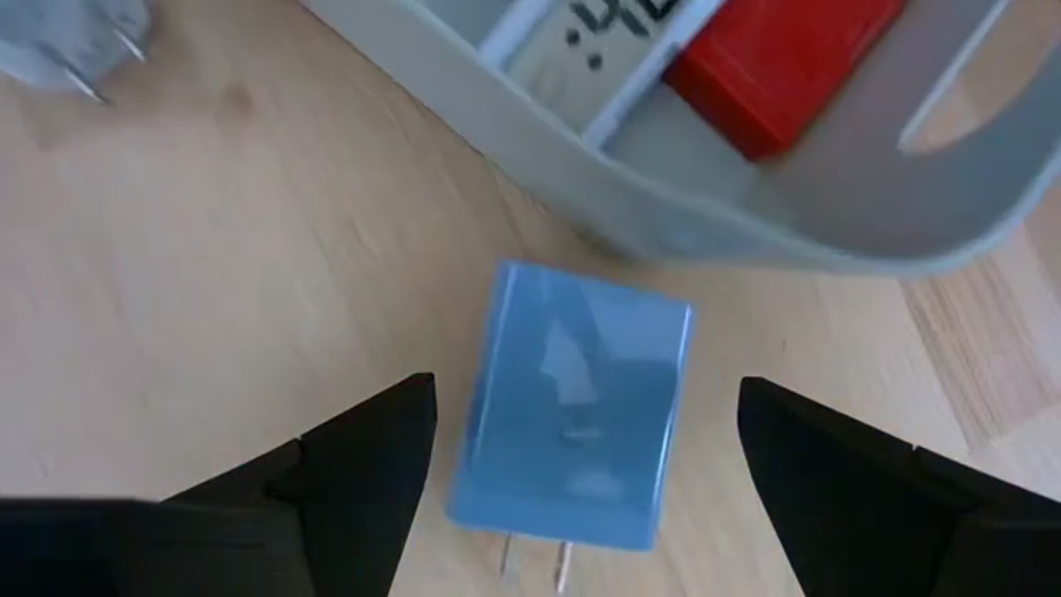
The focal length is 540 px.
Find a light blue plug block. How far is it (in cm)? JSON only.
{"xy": [571, 407], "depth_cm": 11.5}
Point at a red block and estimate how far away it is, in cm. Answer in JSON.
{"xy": [780, 67], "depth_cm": 13.2}
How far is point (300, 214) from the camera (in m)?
0.134
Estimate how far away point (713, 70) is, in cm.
13.0
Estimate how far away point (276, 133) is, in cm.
13.4
